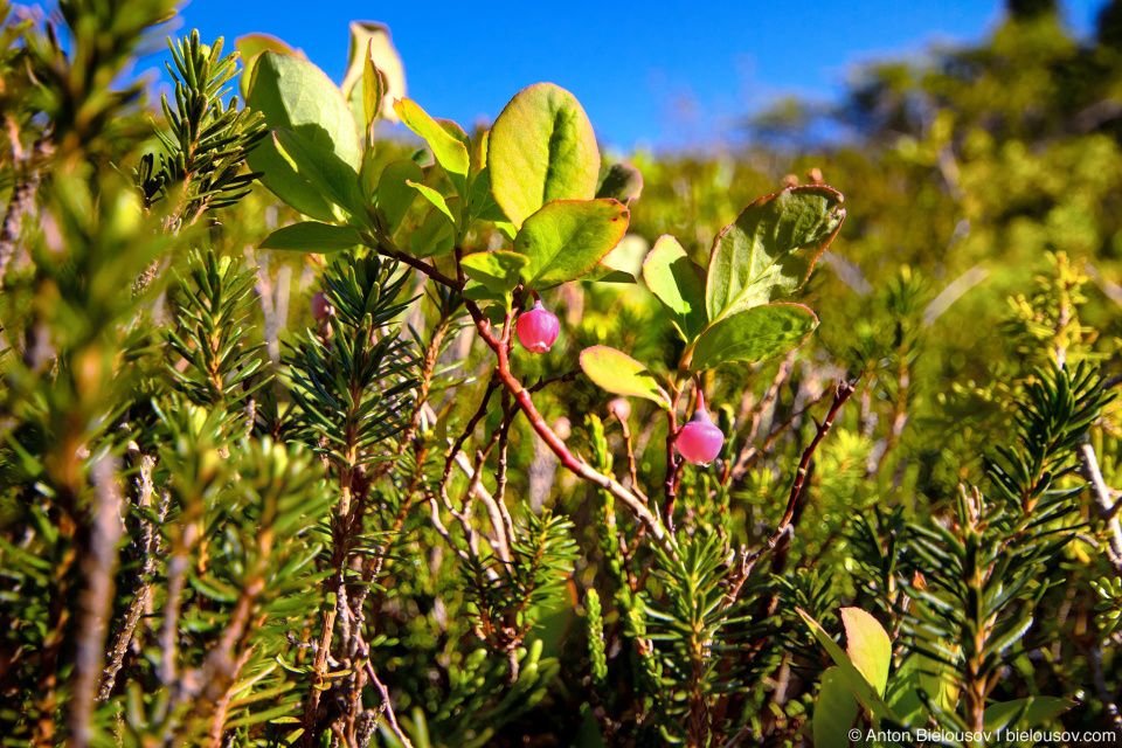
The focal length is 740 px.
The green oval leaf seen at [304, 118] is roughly 2 centimeters across.
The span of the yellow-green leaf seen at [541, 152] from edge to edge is 2 centimeters.
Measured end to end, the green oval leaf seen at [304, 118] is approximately 3 centimeters.
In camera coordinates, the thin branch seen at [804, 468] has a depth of 14 centimeters.
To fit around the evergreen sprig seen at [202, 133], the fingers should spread 2 centimeters.
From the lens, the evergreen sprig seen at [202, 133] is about 13 centimeters away.
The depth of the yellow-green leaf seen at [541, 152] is 13 centimeters.
